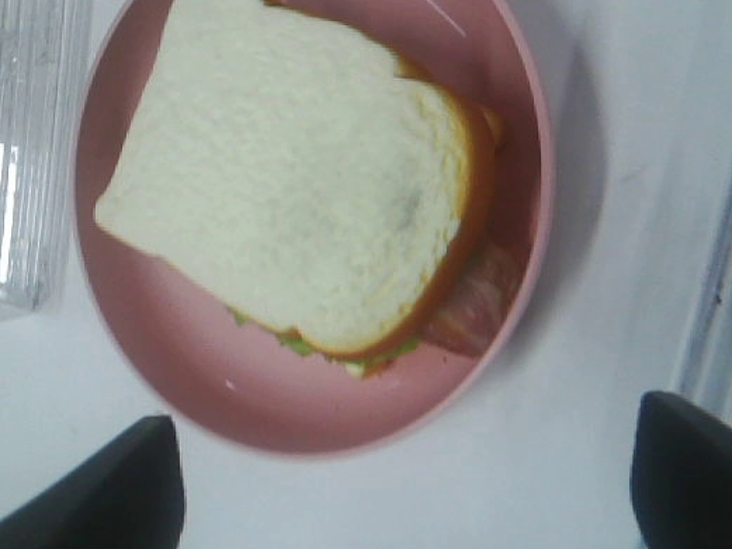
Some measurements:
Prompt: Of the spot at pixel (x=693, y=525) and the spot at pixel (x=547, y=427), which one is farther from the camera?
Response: spot at pixel (x=547, y=427)

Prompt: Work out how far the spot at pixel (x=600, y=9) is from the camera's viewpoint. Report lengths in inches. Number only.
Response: 9.3

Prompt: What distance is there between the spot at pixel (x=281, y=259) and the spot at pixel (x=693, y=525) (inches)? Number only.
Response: 6.5

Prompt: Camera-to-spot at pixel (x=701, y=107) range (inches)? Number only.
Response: 8.8

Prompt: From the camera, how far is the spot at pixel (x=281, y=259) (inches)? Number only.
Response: 9.4

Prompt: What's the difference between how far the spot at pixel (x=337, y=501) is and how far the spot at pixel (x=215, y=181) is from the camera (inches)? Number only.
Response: 2.0

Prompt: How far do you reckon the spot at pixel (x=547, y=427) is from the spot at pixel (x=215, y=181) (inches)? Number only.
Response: 5.8

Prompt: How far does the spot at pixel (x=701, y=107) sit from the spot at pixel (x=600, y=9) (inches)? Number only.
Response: 1.9

